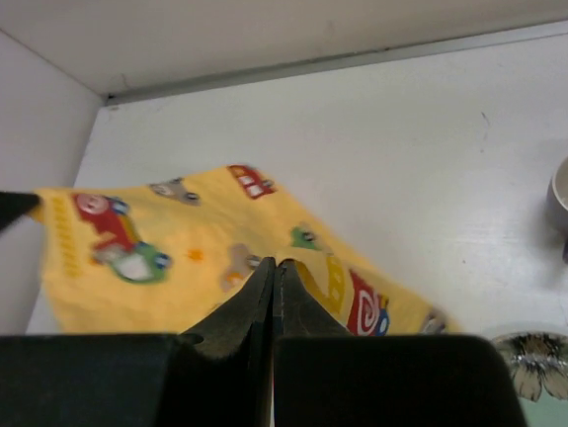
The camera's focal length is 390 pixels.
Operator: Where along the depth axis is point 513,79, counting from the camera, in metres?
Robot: 0.520 metres
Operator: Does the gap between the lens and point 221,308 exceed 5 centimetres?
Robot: yes
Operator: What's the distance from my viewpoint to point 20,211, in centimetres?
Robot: 40.1 centimetres
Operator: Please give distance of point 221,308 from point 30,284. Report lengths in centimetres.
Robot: 91.4 centimetres
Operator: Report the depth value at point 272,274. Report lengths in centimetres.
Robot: 12.0 centimetres
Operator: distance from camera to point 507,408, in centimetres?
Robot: 2.9 centimetres
